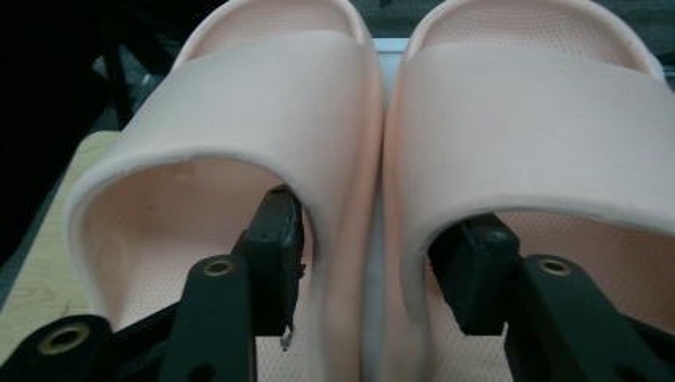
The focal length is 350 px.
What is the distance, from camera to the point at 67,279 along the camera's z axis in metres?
0.364

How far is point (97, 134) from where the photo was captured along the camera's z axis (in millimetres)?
438

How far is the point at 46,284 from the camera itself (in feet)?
1.199

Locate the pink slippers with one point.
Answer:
(343, 137)

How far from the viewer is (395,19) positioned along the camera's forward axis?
51.53 inches

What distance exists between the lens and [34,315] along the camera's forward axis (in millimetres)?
353

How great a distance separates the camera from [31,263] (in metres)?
0.379

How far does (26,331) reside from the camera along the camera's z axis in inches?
13.65
